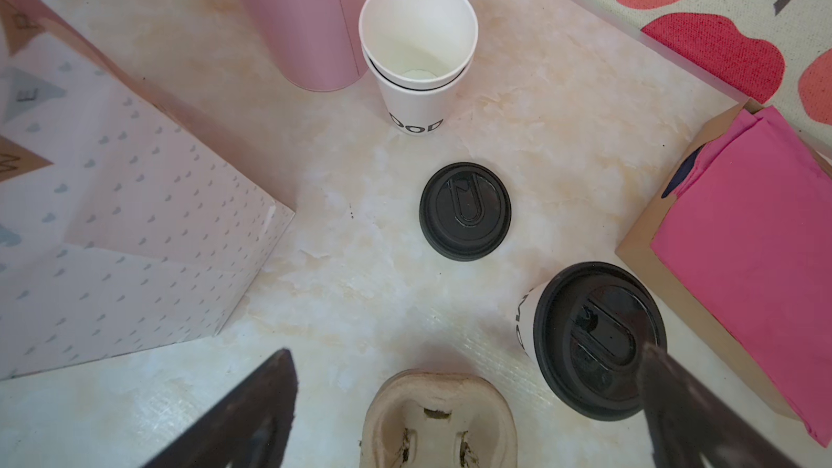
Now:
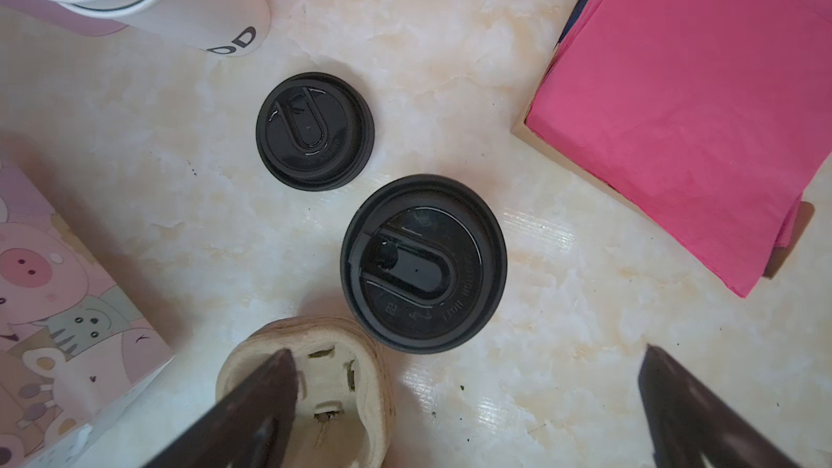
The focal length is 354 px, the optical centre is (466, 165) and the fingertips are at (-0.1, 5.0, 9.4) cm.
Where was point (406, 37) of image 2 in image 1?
[543, 157]
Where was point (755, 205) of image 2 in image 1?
[821, 364]
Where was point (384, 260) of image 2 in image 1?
[586, 321]
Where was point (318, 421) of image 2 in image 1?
out of view
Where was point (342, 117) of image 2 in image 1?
[497, 204]
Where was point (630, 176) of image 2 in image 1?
[724, 313]
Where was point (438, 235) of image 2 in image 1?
[629, 315]
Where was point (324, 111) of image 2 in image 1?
[482, 195]
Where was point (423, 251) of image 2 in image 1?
[617, 323]
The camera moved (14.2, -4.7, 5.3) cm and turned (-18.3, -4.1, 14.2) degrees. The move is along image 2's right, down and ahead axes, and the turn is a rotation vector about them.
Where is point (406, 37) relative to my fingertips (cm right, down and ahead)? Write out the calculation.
Match in image 1: (543, 157)
Lens distortion: small
With the camera's turn undone = (543, 157) rotated by (18.3, 4.1, -14.2) degrees = (557, 14)
Parallax in x = 557 − 406 = 151 px
Pixels from centre = 557 − 466 = 91 px
Depth = (focal length × move right − pixels from centre × move ahead) / parallax = (354 × 14.2 − 91 × 5.3) / 151 = (5026.8 − 482.3) / 151 = 4544.5 / 151 = 30.1 cm
Right of the camera ≈ -5.2 cm
Down from the camera ≈ -10.2 cm
Offset = (right, down, depth) − fingertips = (-5.2, -10.2, 30.1) − (-0.1, 5.0, 9.4) = (-5.1, -15.2, 20.7) cm
Between the fingers? no
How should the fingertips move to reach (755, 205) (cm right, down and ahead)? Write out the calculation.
Match in image 1: (821, 364)
Lens distortion: small
With the camera's turn undone = (821, 364) rotated by (18.3, 4.1, -14.2) degrees = (867, 154)
Parallax in x = 867 − 755 = 112 px
Pixels from centre = 867 − 466 = 401 px
Depth = (focal length × move right − pixels from centre × move ahead) / parallax = (354 × 14.2 − 401 × 5.3) / 112 = (5026.8 − 2125.3) / 112 = 2901.5 / 112 = 25.9 cm
Right of the camera = (x − centre x) × depth / focal length = (755 − 466) × 25.9 / 354 = 21.1 cm
Down from the camera = (y − centre y) × depth / focal length = (205 − 165) × 25.9 / 354 = 2.9 cm
Offset = (right, down, depth) − fingertips = (21.1, 2.9, 25.9) − (-0.1, 5.0, 9.4) = (21.2, -2.1, 16.5) cm
Between the fingers? no
